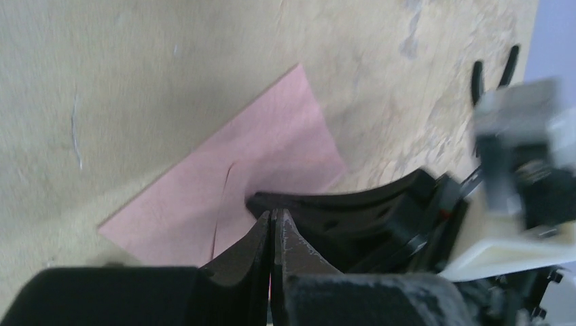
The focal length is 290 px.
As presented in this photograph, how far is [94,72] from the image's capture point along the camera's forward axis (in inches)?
5.46

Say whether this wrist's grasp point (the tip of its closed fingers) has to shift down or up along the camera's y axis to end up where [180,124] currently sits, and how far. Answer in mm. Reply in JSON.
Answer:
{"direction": "up", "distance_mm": 48}

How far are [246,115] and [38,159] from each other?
0.111m

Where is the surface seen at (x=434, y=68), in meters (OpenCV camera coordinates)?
(0.159, -0.108, 0.325)

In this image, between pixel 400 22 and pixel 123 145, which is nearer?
pixel 123 145

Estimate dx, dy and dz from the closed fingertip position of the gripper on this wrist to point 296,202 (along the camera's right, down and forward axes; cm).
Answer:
(1.1, -0.1, 4.1)

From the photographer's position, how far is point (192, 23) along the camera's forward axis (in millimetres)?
159

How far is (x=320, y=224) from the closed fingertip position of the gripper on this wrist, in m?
0.027

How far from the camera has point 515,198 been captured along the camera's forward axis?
0.297 ft

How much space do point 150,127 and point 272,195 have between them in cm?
9.0

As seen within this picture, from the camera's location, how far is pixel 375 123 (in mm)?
287

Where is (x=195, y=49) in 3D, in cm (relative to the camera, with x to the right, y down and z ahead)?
(-5.5, -6.6, 16.4)

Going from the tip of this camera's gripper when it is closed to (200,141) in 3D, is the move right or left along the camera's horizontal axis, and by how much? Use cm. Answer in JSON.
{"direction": "left", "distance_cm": 5.0}

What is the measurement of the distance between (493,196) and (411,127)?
25.1cm

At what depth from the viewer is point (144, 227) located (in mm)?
175

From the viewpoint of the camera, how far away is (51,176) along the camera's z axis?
14.0cm

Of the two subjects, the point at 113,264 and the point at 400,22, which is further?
the point at 400,22

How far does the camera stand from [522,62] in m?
0.490

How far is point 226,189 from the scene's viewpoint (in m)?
0.203

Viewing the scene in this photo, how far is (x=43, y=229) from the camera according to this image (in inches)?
5.68

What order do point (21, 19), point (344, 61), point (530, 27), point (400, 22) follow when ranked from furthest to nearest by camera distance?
point (530, 27) → point (400, 22) → point (344, 61) → point (21, 19)

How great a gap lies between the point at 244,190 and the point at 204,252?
52 mm

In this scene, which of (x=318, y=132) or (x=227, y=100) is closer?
(x=227, y=100)

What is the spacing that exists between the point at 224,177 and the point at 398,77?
0.655 feet

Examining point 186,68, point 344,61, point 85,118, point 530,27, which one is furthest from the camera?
point 530,27

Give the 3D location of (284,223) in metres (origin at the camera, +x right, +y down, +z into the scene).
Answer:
(-0.003, 0.023, 0.117)

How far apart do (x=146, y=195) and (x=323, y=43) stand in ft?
0.531
